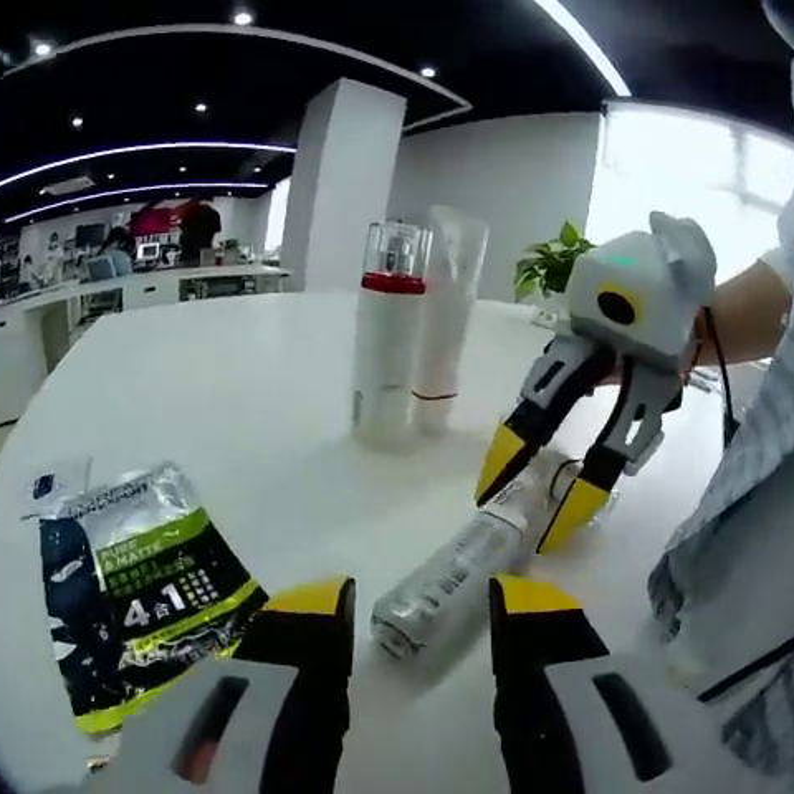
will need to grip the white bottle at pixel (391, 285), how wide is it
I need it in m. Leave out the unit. 0.043
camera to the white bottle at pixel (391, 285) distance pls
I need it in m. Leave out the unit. 0.221
